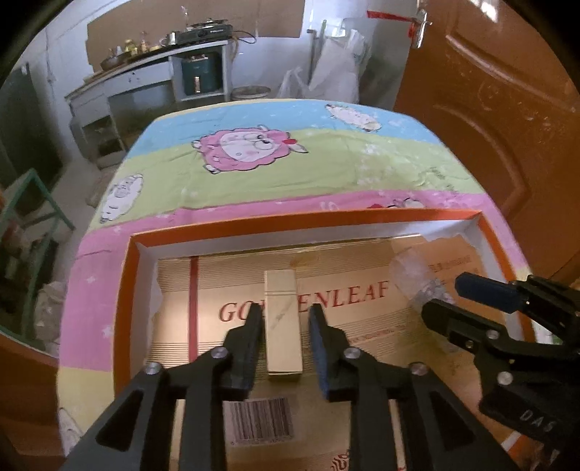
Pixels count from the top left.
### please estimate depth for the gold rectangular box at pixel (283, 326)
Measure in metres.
approx. 0.108 metres

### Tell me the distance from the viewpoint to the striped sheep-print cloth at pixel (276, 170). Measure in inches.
approx. 8.2 inches

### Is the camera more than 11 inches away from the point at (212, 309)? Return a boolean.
false

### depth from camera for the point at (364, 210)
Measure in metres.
approx. 0.139 metres

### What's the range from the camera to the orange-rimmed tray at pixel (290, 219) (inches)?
approx. 5.3 inches

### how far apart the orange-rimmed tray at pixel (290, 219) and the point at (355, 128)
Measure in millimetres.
approx. 240 millimetres

